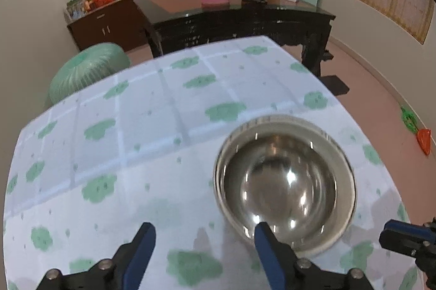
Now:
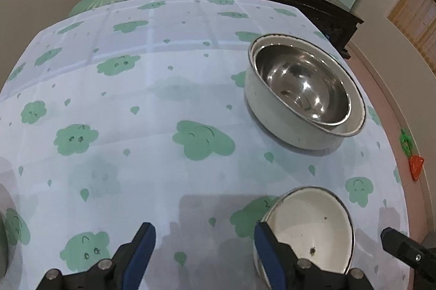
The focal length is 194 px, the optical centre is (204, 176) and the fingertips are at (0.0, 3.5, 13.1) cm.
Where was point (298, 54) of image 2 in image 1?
[272, 141]
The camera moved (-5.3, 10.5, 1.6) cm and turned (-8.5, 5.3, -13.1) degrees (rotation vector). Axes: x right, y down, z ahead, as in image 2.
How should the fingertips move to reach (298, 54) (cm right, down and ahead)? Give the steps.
Same point in image 1: (272, 141)
Lens distortion: too large to triangulate
Depth by eye ≈ 19.2 cm
Right of the camera ≈ 12.2 cm
Down from the camera ≈ -15.8 cm
Offset = (right, down, depth) − fingertips = (12.2, -15.8, 19.2) − (0.0, 3.5, 13.1) = (12.2, -19.3, 6.1) cm
Between the fingers? no
